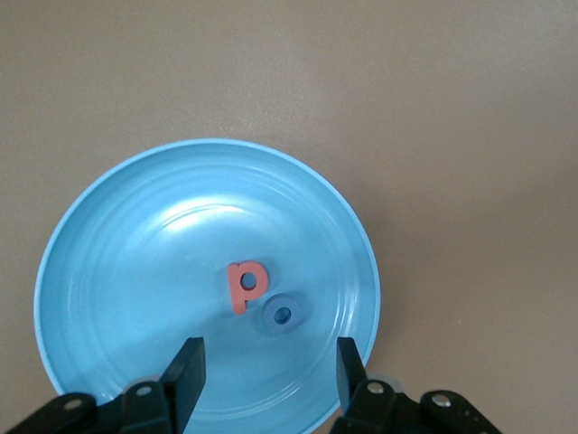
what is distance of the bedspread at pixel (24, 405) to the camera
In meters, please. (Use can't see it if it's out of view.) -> can't see it
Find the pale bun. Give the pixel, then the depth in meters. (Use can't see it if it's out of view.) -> can't see it
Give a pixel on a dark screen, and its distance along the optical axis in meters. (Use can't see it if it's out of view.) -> can't see it
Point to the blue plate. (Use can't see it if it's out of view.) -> (98, 226)
